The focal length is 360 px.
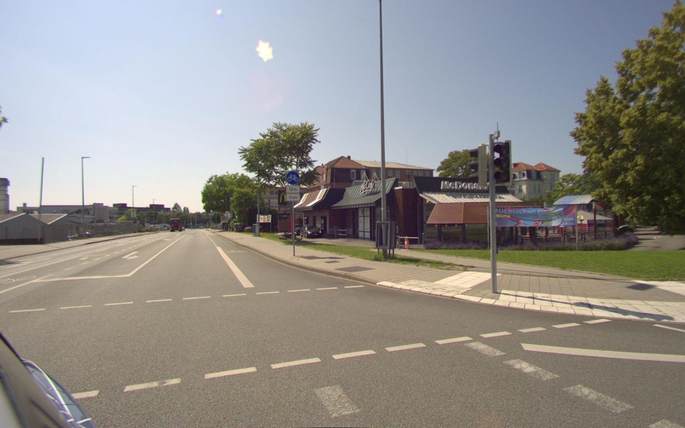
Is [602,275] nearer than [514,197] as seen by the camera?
Yes

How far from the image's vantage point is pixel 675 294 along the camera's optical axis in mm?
6764

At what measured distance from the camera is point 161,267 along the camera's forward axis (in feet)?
38.7

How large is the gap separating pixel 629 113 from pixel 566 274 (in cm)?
1292

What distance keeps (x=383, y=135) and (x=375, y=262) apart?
426cm

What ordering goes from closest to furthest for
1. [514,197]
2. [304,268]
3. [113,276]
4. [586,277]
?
[586,277] → [113,276] → [304,268] → [514,197]

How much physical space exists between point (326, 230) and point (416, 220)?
13878mm

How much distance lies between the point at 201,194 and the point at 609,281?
230 ft

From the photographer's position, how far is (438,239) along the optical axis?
2907 cm

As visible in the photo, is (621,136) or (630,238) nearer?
(621,136)

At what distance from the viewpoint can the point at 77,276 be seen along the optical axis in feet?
32.2

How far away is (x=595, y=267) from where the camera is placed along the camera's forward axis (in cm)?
957

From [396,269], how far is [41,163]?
34392mm

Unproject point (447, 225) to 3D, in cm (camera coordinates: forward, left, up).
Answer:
(2889, -895, -104)

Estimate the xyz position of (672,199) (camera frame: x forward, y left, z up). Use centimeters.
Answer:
(1723, -1624, 64)

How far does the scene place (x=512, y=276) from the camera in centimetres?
870

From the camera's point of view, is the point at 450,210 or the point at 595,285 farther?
the point at 450,210

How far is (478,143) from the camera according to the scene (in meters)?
7.36

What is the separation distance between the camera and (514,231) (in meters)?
25.5

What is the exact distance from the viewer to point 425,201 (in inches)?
1119

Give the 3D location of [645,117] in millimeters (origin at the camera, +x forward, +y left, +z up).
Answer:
(16773, -14518, 4367)

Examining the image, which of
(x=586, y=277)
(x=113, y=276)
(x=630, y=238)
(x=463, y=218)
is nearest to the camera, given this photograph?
(x=586, y=277)

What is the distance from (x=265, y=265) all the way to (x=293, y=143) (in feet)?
44.8
